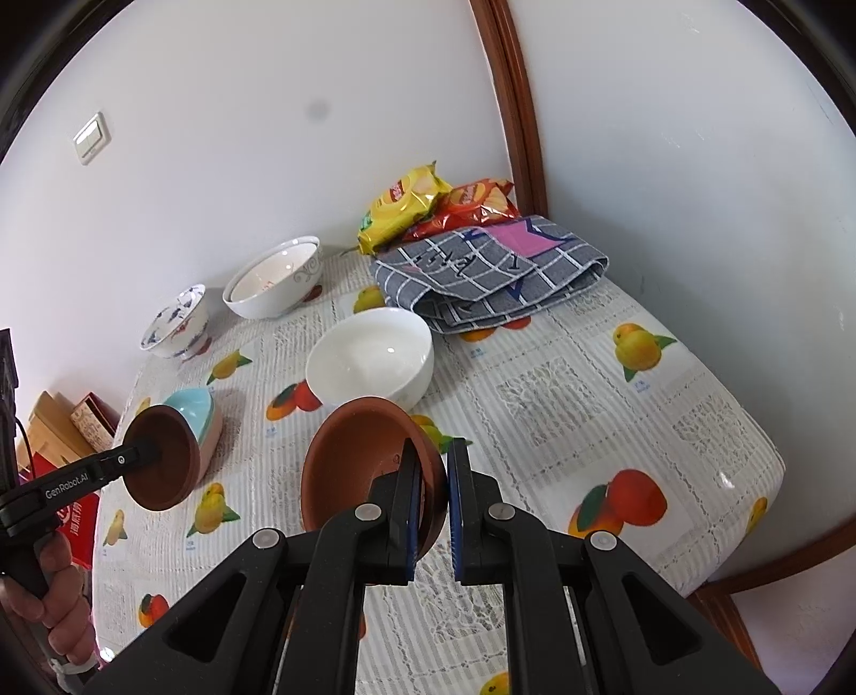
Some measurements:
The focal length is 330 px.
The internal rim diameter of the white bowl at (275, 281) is 18.3 centimeters.
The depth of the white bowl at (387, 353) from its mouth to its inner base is 4.8 centimeters.
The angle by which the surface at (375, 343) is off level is 44°.
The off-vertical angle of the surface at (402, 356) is 41°.
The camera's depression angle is 43°.
